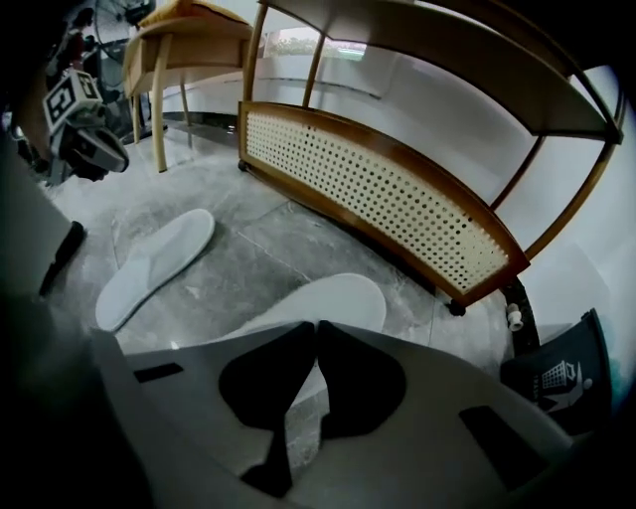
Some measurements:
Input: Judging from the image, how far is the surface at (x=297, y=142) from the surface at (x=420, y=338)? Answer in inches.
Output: ~16.7 in
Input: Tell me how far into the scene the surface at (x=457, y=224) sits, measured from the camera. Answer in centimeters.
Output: I'd say 17.3 cm.
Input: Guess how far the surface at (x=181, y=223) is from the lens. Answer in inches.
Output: Maybe 8.7 in.
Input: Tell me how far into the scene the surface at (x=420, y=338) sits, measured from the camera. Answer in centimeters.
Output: Depth: 21.9 cm.
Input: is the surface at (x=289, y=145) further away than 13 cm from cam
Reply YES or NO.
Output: YES
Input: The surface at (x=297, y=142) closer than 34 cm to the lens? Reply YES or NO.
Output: YES
